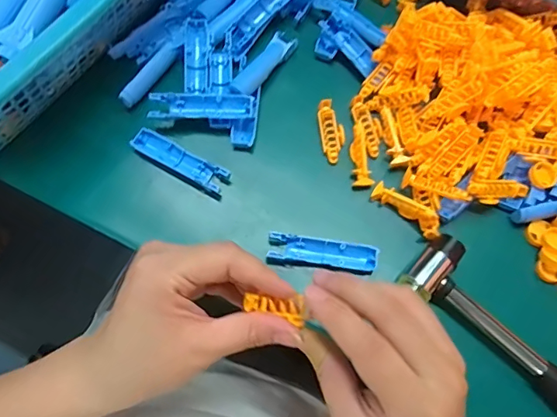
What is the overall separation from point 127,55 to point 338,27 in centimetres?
17.5

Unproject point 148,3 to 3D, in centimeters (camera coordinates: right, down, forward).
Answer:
(-10.5, -16.5, 38.6)

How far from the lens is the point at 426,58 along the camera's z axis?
37.0cm

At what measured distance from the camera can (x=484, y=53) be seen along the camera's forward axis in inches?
13.79

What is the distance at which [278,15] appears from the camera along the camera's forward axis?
1.333 ft

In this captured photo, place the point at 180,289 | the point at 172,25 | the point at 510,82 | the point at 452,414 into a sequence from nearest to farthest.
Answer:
1. the point at 452,414
2. the point at 180,289
3. the point at 510,82
4. the point at 172,25

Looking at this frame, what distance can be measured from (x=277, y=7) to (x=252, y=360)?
1.021 ft

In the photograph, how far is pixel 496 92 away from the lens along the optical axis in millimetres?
351

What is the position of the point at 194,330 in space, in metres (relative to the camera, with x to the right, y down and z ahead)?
(-0.045, 0.065, 0.256)

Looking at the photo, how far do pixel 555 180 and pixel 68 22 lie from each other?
353 mm

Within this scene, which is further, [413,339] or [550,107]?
[550,107]

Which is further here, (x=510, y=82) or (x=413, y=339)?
(x=510, y=82)

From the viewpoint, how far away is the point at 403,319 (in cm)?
24.3

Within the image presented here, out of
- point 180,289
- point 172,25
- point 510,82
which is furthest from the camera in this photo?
point 172,25

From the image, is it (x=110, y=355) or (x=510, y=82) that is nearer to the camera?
(x=110, y=355)

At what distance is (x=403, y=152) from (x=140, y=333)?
0.756 feet

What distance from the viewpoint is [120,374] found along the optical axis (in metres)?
0.26

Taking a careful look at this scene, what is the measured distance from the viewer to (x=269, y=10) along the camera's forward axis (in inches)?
15.70

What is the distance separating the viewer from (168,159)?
0.37m

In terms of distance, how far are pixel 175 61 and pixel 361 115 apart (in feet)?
0.52

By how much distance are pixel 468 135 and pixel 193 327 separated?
0.24 meters

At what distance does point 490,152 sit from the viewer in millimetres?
357

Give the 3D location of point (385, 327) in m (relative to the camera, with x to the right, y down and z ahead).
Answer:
(0.054, 0.060, 0.241)
